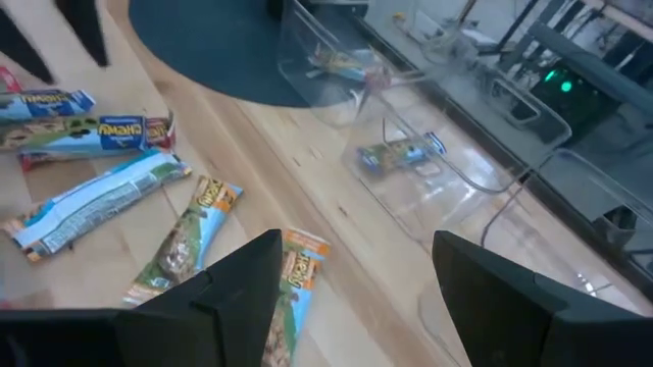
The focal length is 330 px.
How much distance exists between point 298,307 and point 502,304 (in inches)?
8.10

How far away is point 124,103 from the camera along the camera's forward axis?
35.1 cm

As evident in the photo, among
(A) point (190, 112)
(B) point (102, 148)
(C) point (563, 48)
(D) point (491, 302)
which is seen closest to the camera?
(D) point (491, 302)

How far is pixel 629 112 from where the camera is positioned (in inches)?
98.04

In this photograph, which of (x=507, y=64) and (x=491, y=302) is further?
(x=507, y=64)

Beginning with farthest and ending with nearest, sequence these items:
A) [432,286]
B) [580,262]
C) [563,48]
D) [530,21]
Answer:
[530,21]
[563,48]
[580,262]
[432,286]

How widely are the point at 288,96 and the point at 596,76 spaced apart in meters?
2.657

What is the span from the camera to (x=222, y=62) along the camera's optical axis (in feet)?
1.461

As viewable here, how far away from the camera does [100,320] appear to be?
3.5cm

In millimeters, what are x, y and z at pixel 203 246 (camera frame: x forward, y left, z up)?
(265, 99, -48)

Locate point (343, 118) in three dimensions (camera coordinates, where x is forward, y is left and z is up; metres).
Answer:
(0.457, -0.021, 0.092)

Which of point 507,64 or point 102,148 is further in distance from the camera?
point 507,64

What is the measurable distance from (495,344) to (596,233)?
50.9 cm

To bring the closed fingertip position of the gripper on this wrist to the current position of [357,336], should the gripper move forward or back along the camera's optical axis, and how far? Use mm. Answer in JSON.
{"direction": "forward", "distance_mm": 166}

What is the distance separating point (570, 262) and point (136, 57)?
602 mm

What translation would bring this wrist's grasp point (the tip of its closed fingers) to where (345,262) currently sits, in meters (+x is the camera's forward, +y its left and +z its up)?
(0.207, -0.006, -0.054)

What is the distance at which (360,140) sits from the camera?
38.4cm

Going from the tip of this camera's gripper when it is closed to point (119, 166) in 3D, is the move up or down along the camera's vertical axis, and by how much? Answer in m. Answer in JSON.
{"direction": "up", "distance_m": 0.035}

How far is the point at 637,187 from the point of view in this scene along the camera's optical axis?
2450 mm

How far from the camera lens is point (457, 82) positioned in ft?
1.767

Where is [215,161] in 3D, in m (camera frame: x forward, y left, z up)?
(0.342, 0.115, 0.025)

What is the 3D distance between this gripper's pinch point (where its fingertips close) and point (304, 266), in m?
0.184

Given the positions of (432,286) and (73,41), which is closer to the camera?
(432,286)

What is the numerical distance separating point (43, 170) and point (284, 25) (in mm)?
309

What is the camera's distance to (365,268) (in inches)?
12.52

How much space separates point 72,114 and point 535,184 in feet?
1.916

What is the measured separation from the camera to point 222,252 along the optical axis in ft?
0.930
